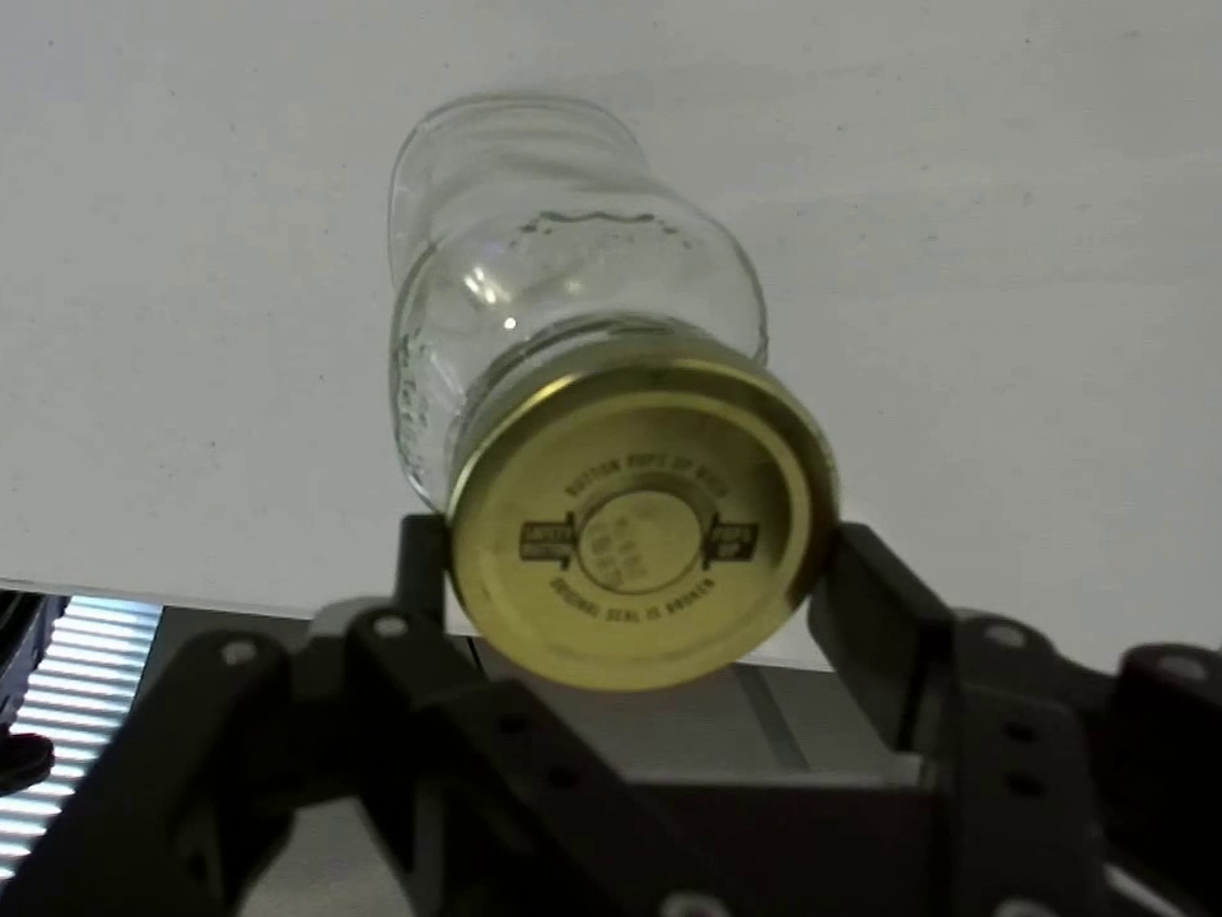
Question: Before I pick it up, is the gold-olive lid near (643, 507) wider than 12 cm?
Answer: No

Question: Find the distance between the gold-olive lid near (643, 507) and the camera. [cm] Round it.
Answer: 16 cm

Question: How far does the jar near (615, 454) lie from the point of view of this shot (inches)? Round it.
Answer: 6 in

